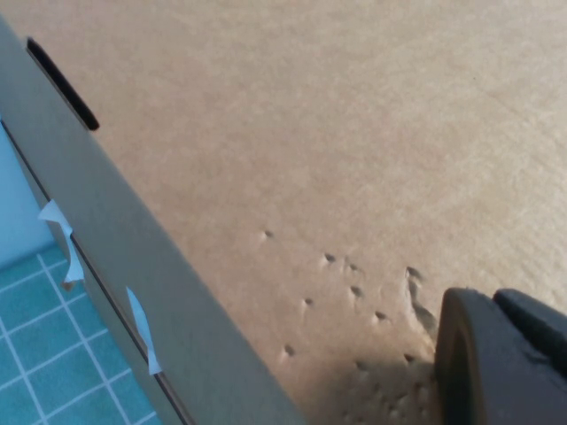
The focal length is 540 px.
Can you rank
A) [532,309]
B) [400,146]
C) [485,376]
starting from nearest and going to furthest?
[485,376], [532,309], [400,146]

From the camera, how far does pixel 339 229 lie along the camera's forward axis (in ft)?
0.433

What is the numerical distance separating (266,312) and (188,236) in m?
0.027

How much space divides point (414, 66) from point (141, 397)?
30.9 centimetres

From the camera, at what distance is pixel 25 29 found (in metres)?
0.172

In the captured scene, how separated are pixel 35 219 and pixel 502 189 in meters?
0.388

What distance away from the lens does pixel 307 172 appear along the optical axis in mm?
142

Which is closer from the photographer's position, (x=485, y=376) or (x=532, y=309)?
(x=485, y=376)

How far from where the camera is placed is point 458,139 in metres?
0.153

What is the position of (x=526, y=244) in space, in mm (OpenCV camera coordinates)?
(61, 6, 133)

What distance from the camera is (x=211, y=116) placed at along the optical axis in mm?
152

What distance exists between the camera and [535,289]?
12.6cm

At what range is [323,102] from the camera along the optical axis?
0.518 feet

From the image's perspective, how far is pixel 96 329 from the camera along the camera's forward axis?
0.412 meters

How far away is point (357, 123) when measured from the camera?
0.154 m

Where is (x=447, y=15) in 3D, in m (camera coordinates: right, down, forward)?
(0.059, -0.071, 0.189)

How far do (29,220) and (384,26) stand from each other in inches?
13.81

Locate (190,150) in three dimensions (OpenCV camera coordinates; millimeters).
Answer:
(-24, -18, 145)

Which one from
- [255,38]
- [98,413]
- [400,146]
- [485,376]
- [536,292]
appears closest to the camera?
[485,376]

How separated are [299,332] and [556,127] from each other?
0.102 metres

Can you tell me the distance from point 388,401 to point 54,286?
15.01 inches

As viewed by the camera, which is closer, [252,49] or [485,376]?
[485,376]

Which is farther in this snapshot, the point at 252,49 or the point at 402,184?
the point at 252,49
